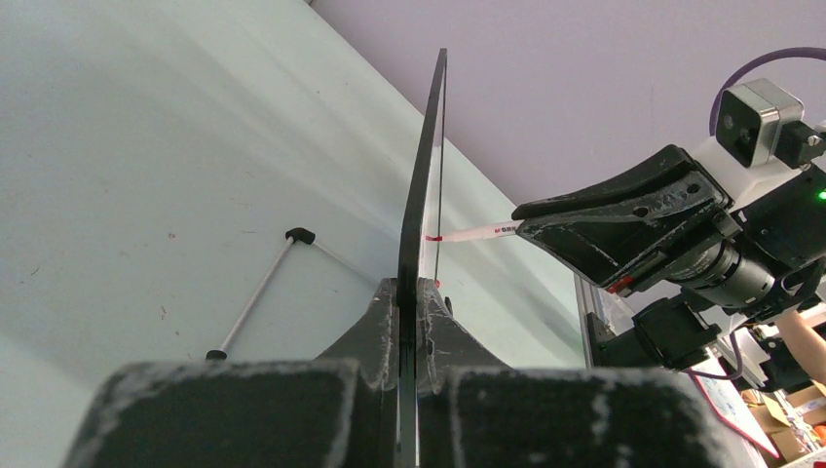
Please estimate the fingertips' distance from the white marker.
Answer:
7 inches
